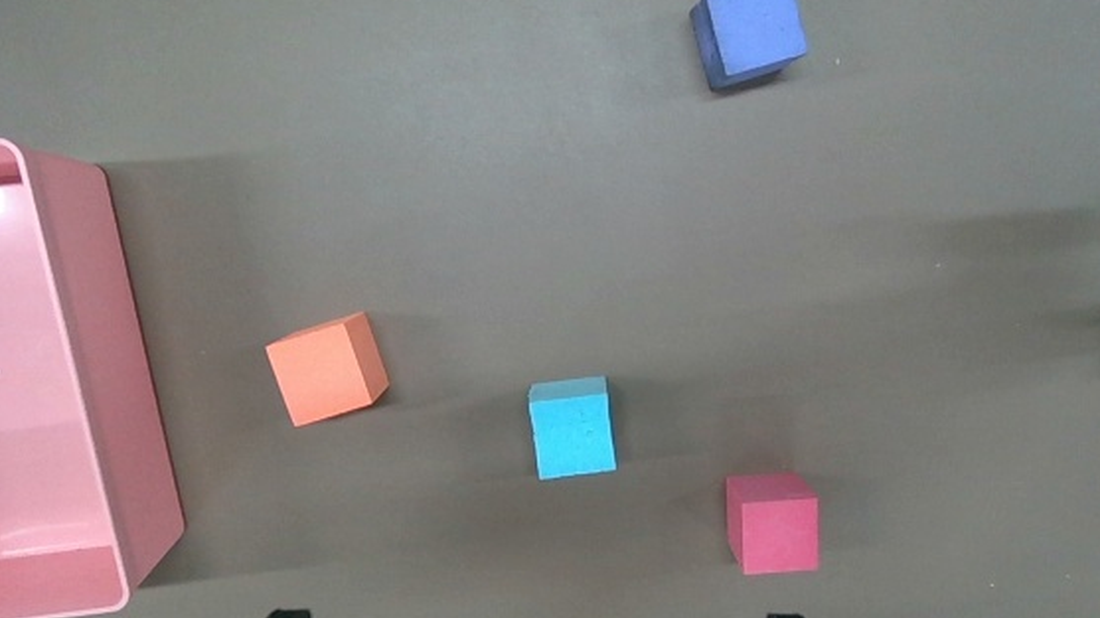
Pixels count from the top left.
If the red block near (771,510) were knocked straight sideways toward the farther of the photo's left and right edges, which edge would it head for, left or right? Answer in JSON.
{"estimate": "left"}

Viewing this photo on a small screen that starts at the top and scrolls down, which of the blue block near (569,411) or the red block near (771,510) comes into view last? Answer in JSON.
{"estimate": "the red block"}

Looking from the camera, should the label 'the orange block near (328,368) is on the right of the blue block near (569,411)' be rejected? Answer in JSON.
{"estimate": "yes"}

If the picture were mirrored horizontally, on which side of the blue block near (569,411) would the red block near (771,510) show up, right or left? Answer in JSON.
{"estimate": "left"}

